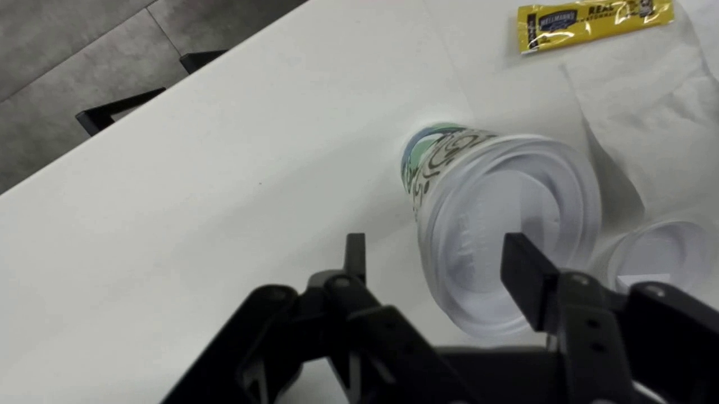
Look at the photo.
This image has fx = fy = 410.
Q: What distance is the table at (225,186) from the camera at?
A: approx. 11 in
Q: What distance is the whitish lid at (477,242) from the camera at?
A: approx. 8 in
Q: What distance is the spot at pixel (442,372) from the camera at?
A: approx. 3 in
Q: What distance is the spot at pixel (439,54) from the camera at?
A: approx. 11 in
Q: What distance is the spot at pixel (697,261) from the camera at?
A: approx. 14 in
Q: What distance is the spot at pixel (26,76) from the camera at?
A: approx. 41 in
